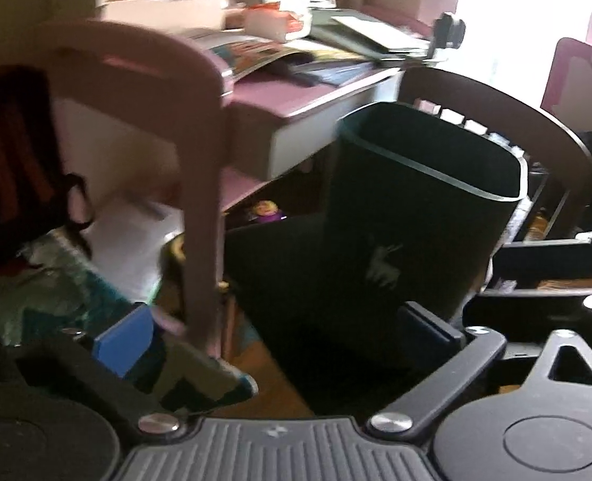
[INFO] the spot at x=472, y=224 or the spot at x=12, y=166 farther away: The spot at x=12, y=166
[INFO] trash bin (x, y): x=425, y=224
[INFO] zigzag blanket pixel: Not in frame
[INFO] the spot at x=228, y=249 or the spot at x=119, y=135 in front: The spot at x=228, y=249
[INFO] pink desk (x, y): x=279, y=107
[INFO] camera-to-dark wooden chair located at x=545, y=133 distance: 0.544 m
